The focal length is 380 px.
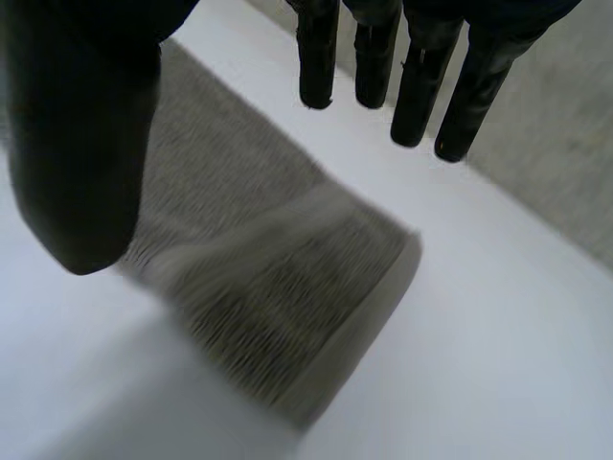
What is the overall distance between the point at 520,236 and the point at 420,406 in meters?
0.323

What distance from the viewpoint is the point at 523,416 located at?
13.54 inches

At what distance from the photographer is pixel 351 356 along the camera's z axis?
1.047 ft

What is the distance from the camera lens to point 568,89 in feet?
1.646

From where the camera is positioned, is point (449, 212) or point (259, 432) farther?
point (449, 212)

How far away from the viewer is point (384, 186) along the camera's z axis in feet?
1.559

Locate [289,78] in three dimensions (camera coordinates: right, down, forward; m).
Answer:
(-0.020, -0.217, 0.550)

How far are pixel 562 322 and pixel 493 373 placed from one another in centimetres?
15.1

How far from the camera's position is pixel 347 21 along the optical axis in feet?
2.055

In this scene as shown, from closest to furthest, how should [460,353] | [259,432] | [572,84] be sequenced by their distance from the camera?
[259,432] → [460,353] → [572,84]

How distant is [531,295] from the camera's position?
45.2 cm

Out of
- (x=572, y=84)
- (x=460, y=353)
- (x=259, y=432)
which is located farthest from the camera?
(x=572, y=84)

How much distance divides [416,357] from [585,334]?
25.7 centimetres

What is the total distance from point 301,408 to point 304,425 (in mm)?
12

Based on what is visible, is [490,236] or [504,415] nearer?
[504,415]

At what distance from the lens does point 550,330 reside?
1.403 feet

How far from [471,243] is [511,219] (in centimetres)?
11.9

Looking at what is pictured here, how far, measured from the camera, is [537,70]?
51.2 centimetres

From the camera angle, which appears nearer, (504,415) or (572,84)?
(504,415)

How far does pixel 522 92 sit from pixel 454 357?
1.301ft

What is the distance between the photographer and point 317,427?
0.910 ft

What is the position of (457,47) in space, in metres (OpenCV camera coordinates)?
(0.228, -0.265, 0.553)

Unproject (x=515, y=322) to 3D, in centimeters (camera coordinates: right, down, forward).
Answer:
(23.6, 10.6, 41.5)
